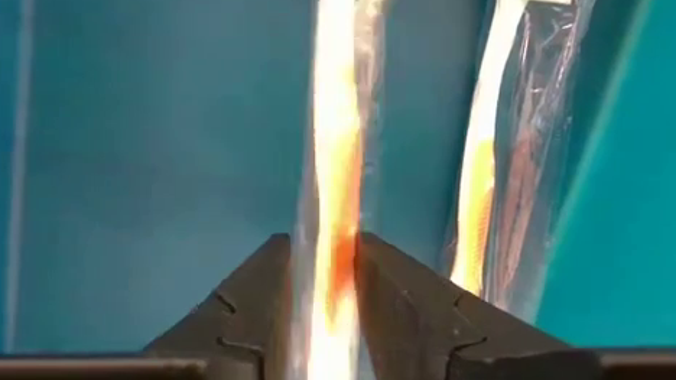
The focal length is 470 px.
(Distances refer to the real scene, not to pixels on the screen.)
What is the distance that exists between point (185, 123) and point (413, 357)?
0.10 meters

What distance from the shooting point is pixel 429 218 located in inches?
5.56

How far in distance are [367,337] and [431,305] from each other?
31 millimetres

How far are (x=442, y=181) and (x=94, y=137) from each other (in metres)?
0.10

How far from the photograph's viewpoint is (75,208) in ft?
0.47

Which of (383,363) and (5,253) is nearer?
(383,363)

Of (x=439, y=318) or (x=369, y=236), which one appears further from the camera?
(x=369, y=236)

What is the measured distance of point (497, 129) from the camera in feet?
0.42

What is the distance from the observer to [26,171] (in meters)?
0.14

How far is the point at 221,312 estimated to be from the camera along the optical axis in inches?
2.66

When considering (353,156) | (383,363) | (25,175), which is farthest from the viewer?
(25,175)

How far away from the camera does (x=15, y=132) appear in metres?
0.14

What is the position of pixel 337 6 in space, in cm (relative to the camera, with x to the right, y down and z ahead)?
(0.0, -4.8, 12.1)

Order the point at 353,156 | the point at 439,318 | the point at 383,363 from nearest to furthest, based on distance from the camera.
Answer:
the point at 439,318 < the point at 383,363 < the point at 353,156

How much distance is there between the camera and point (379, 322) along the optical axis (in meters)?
0.09

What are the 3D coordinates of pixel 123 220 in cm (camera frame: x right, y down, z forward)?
(-6.9, 1.0, 14.5)

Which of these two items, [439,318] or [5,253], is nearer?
[439,318]

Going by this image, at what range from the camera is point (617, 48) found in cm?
12.7

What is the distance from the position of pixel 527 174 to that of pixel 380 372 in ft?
0.23

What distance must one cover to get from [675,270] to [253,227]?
120mm

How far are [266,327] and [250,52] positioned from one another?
0.09 meters

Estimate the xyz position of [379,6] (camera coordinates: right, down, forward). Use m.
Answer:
(0.011, -0.048, 0.124)

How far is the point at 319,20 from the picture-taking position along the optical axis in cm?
12.7
